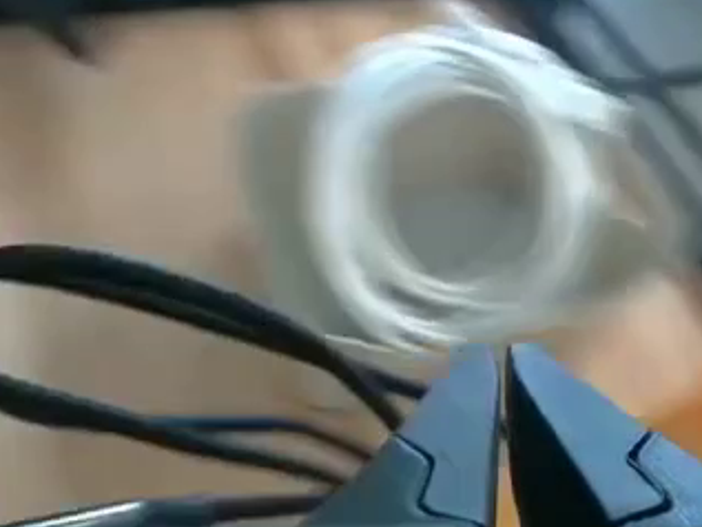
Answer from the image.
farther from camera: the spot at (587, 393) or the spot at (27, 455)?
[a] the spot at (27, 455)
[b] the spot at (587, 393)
[a] the spot at (27, 455)
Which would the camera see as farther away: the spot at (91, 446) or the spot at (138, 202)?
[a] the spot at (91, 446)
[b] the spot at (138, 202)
[b] the spot at (138, 202)
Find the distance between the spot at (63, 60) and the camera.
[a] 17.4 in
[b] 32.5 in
[a] 17.4 in
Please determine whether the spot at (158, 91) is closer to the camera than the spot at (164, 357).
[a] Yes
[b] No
[b] No
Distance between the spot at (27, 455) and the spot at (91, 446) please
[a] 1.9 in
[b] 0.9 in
[b] 0.9 in
